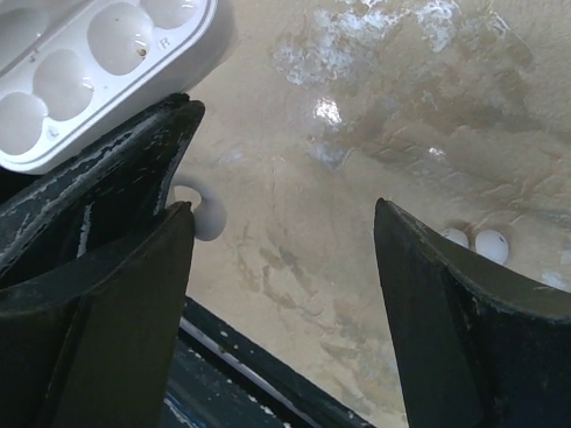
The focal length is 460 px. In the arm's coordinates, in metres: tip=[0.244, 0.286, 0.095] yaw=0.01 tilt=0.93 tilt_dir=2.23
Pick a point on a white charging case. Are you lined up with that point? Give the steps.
White charging case: at (78, 25)
Where the gripper would land if it went straight down: (394, 169)
Offset right in the picture ≈ -0.008 m
Offset up in the picture ≈ 0.055 m
Picture right, in the arm's axes = (cos(yaw), sin(yaw)) = (cos(0.01), sin(0.01)) = (1.000, 0.010)
Picture up, in the arm's axes = (-sin(yaw), cos(yaw)) = (-0.010, 1.000)
Move = offset right * picture right + offset up * picture up = -0.008 * (1.000, 0.010) + 0.055 * (-0.010, 1.000) = (-0.009, 0.055) m
Target = tip + move = (0.244, 0.286) + (-0.009, 0.055) = (0.235, 0.341) m
Length of the move = sqrt((-0.009)^2 + 0.055^2) = 0.056 m
Lined up (within 0.02 m)? 0.056 >= 0.02, so no
